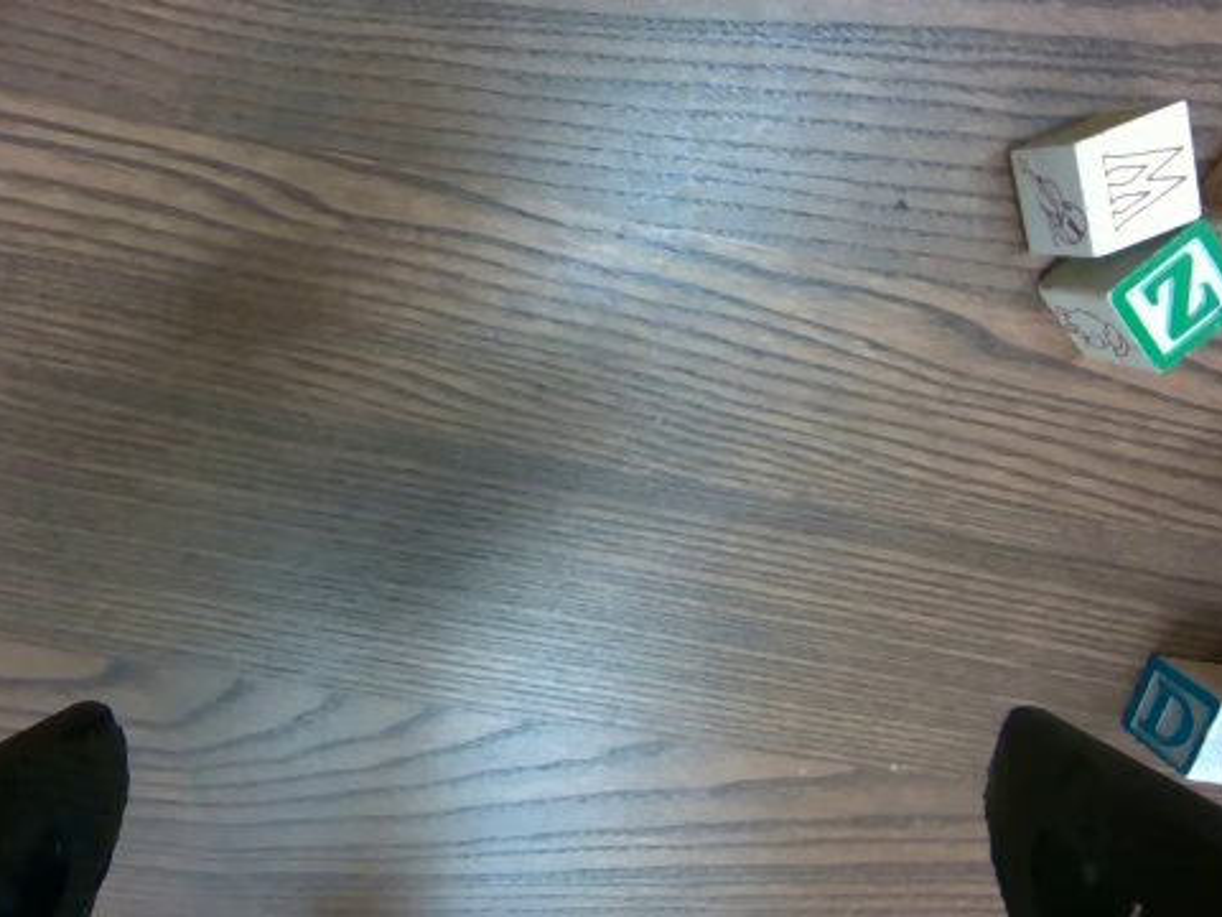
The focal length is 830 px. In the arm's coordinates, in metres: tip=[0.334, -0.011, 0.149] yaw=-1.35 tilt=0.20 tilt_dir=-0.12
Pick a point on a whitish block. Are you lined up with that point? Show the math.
Whitish block: pixel (1106, 174)
Where the gripper would land: (506, 433)
Offset right in the picture ≈ 0.151 m
Offset up in the picture ≈ 0.075 m
Picture right, in the arm's axes = (cos(yaw), sin(yaw)) = (cos(-1.35), sin(-1.35)) = (0.219, -0.976)
Picture up, in the arm's axes = (-sin(yaw), cos(yaw)) = (0.976, 0.219)
Move = offset right × picture right + offset up × picture up = 0.151 × (0.219, -0.976) + 0.075 × (0.976, 0.219) = (0.106, -0.131) m
Goal = tip + move = (0.334, -0.011) + (0.106, -0.131) = (0.440, -0.142) m
Length of the move = √(0.106² + (-0.131)²) = 0.169 m
Lined up (within 0.02 m)? 0.169 ≥ 0.02, so no
